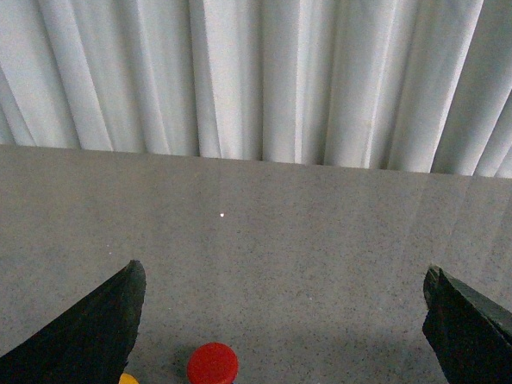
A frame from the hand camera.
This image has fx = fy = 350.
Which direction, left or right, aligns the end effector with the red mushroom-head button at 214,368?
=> Left
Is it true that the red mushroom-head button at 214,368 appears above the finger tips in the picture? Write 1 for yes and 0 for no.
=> 0
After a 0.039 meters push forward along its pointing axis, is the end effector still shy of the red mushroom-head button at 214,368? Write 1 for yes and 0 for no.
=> 1
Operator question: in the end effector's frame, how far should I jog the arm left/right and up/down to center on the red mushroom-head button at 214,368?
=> 0.035 meters left / 0.162 meters down
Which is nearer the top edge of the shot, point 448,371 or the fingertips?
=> The fingertips
